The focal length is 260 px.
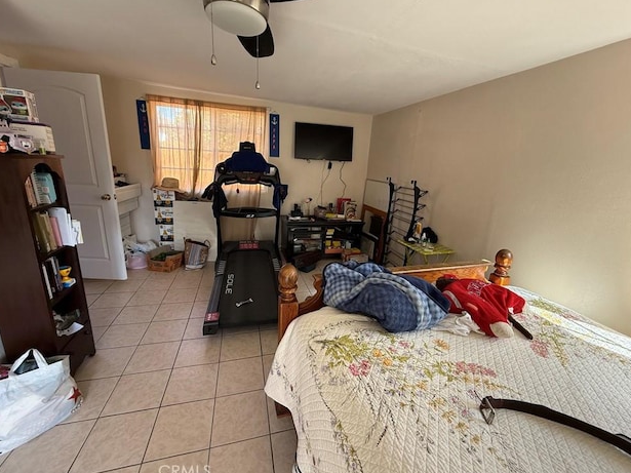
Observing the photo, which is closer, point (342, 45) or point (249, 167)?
point (342, 45)

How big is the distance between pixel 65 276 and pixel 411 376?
6.99 ft

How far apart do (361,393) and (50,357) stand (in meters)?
1.81

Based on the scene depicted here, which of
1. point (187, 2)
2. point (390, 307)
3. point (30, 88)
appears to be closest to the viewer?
point (390, 307)

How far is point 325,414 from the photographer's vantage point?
90 centimetres

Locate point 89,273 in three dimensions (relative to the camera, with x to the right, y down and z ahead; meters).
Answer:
(-2.47, 0.40, 2.86)

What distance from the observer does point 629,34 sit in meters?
1.43

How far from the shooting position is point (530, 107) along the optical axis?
196 cm

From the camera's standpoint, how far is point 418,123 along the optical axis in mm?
3182

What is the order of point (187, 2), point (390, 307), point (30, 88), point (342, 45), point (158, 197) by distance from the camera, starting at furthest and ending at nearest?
point (158, 197), point (30, 88), point (342, 45), point (187, 2), point (390, 307)

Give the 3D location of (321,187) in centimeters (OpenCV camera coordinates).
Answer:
(11, -82, 427)

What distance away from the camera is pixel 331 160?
161 inches

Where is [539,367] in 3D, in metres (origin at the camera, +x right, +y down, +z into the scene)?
(0.94, 0.55, 1.07)

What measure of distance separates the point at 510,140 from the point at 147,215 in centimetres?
427

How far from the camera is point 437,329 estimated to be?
50.3 inches

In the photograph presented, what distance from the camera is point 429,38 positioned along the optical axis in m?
1.62

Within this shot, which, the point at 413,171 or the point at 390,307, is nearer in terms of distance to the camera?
the point at 390,307

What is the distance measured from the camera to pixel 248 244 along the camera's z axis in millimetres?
3564

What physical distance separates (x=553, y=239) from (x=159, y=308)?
11.0 feet

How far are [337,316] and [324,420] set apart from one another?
0.47 meters

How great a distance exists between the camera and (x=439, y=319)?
4.27 feet

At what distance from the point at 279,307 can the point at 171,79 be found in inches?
121
